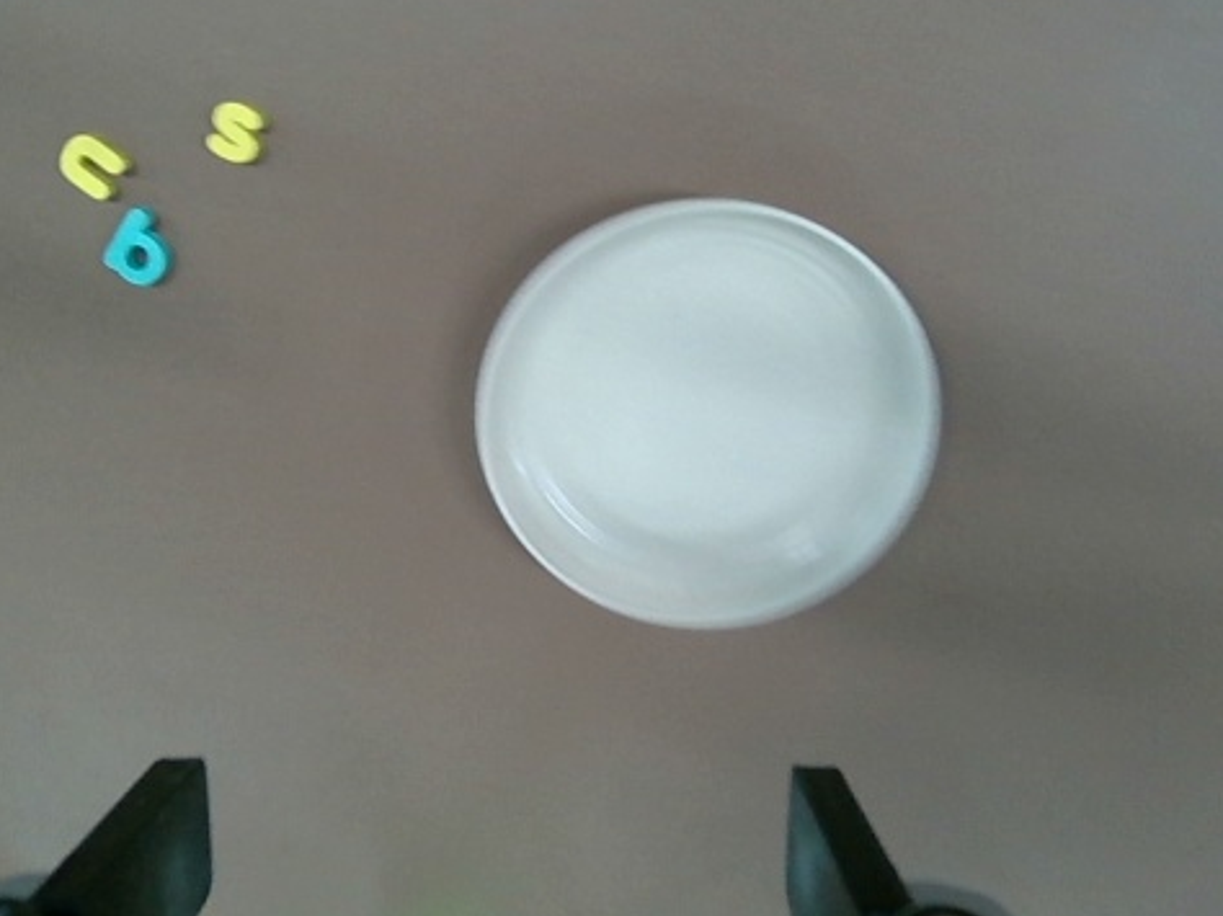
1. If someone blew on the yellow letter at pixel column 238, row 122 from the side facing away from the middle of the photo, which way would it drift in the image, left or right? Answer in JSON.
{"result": "right"}
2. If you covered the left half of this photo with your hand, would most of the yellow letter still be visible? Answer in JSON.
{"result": "no"}
